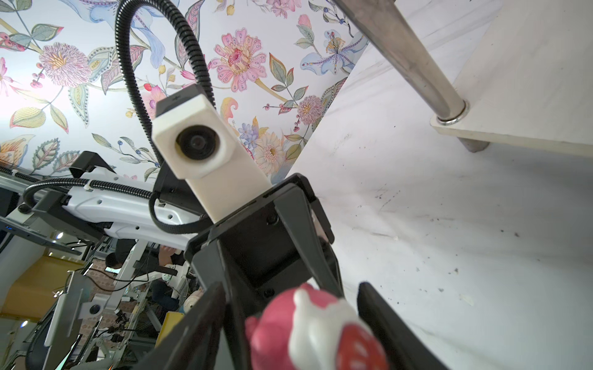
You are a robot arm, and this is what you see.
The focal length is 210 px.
Query: What depth would a depth sensor at the camera report for the pink toy located at [309, 333]? A rough figure will do. Answer in a sentence.
Result: It's roughly 0.05 m from the lens.
